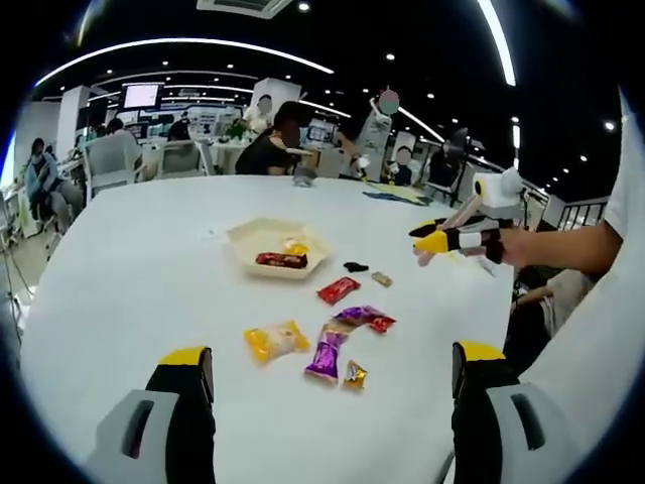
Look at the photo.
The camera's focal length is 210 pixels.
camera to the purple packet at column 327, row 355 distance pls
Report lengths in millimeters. ~232 mm
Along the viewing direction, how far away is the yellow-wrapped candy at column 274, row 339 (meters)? ~0.233 m
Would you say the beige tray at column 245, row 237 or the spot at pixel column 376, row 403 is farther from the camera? the beige tray at column 245, row 237
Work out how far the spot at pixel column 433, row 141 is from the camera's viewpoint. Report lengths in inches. ~191.2 in
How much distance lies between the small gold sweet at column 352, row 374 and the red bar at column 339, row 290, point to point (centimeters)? ~15.4 cm
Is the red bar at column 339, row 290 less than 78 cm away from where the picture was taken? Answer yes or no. yes
